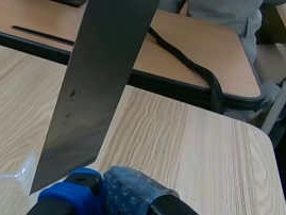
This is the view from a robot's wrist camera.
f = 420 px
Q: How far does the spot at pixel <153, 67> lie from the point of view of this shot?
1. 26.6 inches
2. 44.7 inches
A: 1
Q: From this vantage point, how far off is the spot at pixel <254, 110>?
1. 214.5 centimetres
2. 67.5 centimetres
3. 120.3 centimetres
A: 2
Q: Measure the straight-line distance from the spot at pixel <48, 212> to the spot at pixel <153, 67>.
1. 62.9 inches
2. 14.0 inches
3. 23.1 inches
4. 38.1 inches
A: 3
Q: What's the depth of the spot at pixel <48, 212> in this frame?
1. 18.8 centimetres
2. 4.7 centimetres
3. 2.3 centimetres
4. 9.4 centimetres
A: 4
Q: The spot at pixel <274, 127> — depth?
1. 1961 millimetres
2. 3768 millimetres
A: 1
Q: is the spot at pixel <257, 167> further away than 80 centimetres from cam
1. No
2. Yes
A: 1
